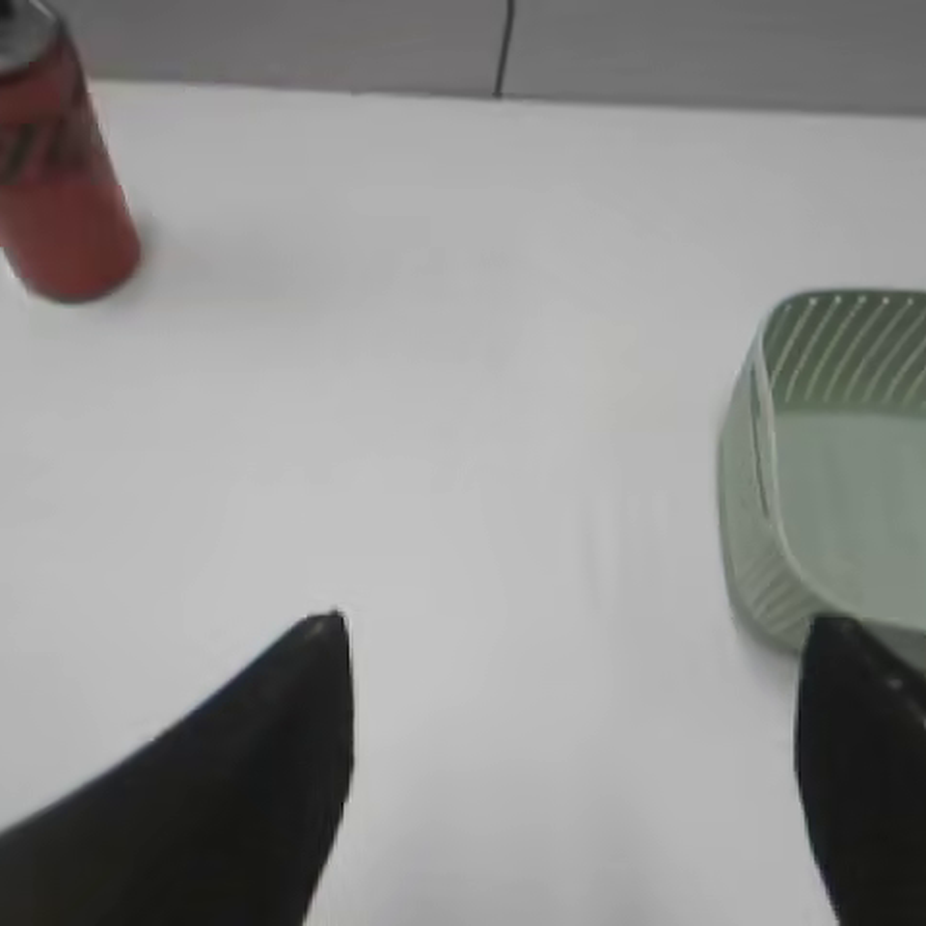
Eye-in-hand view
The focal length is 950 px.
* **gripper lateral delta to the red can located at column 39, row 163:** left by 22.6cm
* **measured depth of the red can located at column 39, row 163:** 41.3cm
* **hand-cam up/down offset from the gripper axis to the red can located at column 39, row 163:** up by 3.3cm
